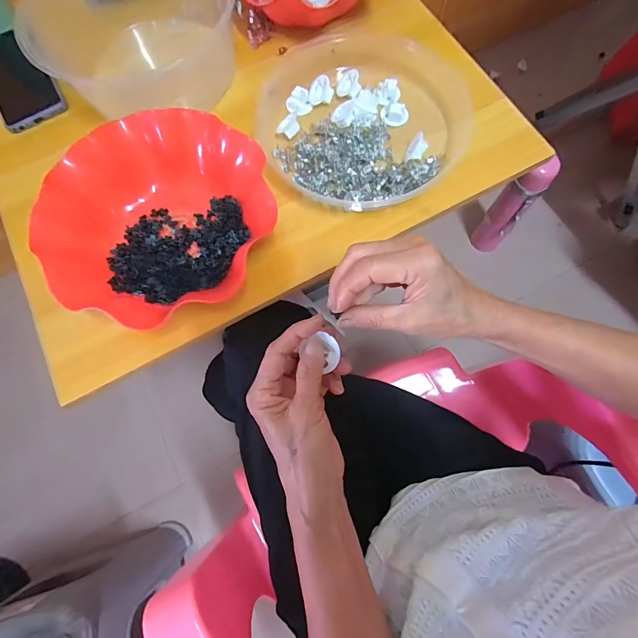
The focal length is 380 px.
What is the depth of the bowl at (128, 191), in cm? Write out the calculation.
Endpoints: (29, 217), (278, 217)
Actual span ≈ 25.7 cm
Span in pixels = 278 − 29 = 249 px
Distance from the camera = focal length × actual span ÷ span in pixels = 380 × 25.7 ÷ 249 = 39.2 cm
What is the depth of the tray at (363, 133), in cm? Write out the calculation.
Endpoints: (256, 120), (471, 120)
Actual span ≈ 25.2 cm
Span in pixels = 471 − 256 = 215 px
Distance from the camera = focal length × actual span ÷ span in pixels = 380 × 25.2 ÷ 215 = 44.5 cm
